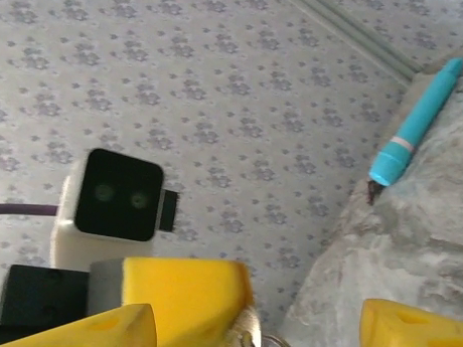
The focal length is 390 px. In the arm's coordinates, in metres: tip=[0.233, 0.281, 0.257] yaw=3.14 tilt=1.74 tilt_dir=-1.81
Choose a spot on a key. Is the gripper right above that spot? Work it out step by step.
Key: at (249, 325)
Spot straight below the gripper: below the picture
Gap right in the picture ≈ -0.012 m
Gap up in the picture ≈ 0.020 m
Picture right, in the arm's axes = (cos(yaw), sin(yaw)) = (cos(3.14), sin(3.14)) = (-1.000, 0.002)
Picture up, in the arm's axes = (-sin(yaw), cos(yaw)) = (-0.002, -1.000)
Move = gap right × picture right + gap up × picture up = -0.012 × (-1.000, 0.002) + 0.020 × (-0.002, -1.000) = (0.012, -0.020) m
New position = tip + move = (0.233, 0.281) + (0.012, -0.020) = (0.245, 0.261) m
Length of the move = √(0.012² + (-0.020)²) = 0.023 m
Lined up (within 0.02 m)? 0.023 ≥ 0.02, so no
